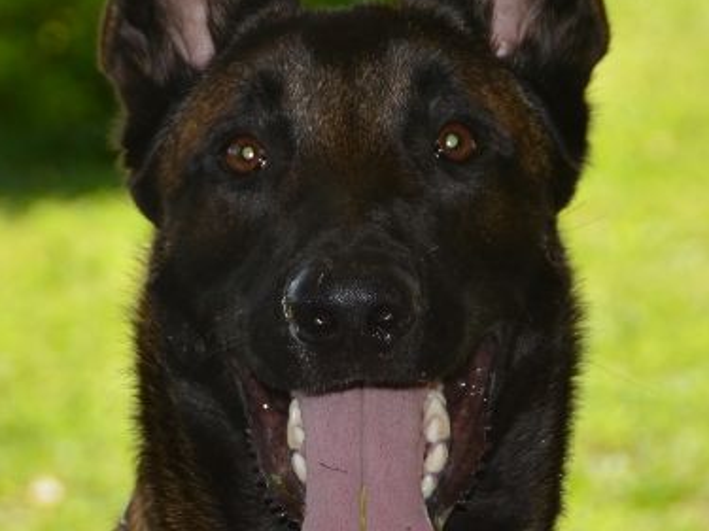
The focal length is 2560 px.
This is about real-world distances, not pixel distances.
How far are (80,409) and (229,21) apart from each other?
13.8 ft

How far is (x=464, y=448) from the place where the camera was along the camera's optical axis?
369 cm

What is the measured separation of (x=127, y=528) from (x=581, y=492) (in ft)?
12.2

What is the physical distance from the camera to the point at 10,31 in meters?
10.6

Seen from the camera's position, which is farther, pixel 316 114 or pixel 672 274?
pixel 672 274

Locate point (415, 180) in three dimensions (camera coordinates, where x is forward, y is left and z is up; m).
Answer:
(3.67, -0.09, 0.12)

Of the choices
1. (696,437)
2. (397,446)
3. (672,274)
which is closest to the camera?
(397,446)

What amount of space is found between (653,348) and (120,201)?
258 centimetres

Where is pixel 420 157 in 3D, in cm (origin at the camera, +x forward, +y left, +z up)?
(370, -10, 16)

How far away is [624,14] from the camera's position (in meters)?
13.5

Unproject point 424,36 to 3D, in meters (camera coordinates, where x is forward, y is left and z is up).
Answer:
(3.79, -0.10, 0.34)

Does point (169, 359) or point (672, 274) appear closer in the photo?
point (169, 359)

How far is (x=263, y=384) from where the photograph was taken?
11.8 feet

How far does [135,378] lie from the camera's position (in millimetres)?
3924

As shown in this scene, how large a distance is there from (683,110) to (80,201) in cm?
299

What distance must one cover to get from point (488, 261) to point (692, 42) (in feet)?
31.0

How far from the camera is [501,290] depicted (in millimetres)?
3657

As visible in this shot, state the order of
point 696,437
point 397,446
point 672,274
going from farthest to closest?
1. point 672,274
2. point 696,437
3. point 397,446

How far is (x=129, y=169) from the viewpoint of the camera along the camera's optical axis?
4032 millimetres

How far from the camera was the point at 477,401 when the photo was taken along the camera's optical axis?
369 centimetres

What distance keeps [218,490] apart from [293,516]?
5.8 inches

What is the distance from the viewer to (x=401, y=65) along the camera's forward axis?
373 cm

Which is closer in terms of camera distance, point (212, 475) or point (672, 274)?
point (212, 475)
